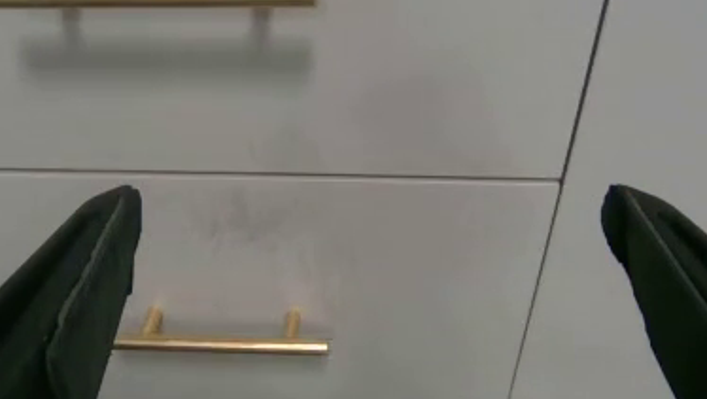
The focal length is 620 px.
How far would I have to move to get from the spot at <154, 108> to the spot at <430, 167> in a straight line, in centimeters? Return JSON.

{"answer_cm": 14.4}

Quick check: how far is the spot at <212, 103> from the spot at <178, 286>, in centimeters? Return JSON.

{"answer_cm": 14.1}

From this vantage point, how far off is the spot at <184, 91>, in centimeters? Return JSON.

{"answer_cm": 30.0}

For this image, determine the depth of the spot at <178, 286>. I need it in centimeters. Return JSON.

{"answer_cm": 39.0}

